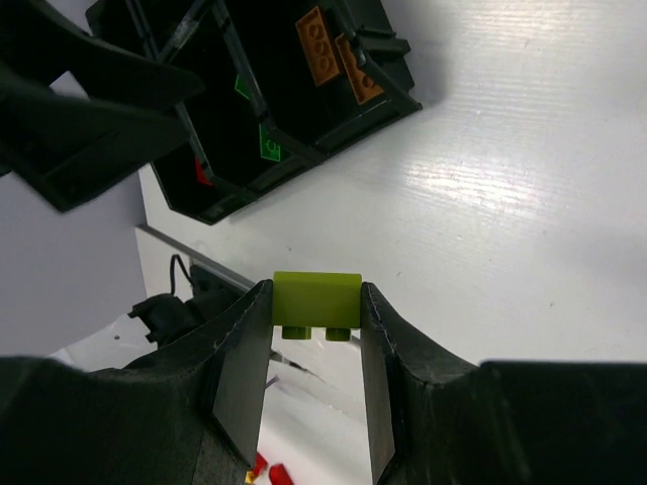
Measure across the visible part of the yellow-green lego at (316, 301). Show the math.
Real span ≈ 1.9 cm
Endpoints: (315, 327), (318, 273)
Apparent span = sqrt((318 - 315)^2 + (327 - 273)^2) = 54 px
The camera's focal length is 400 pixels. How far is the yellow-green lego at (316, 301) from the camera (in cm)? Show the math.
Depth = focal length * real span / apparent span = 400 * 1.9 / 54 = 14.1 cm
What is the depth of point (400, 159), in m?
0.374
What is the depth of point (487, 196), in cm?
33.3
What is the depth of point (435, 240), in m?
0.380
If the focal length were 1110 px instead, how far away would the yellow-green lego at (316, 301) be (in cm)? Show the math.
Depth = focal length * real span / apparent span = 1110 * 1.9 / 54 = 39.1 cm
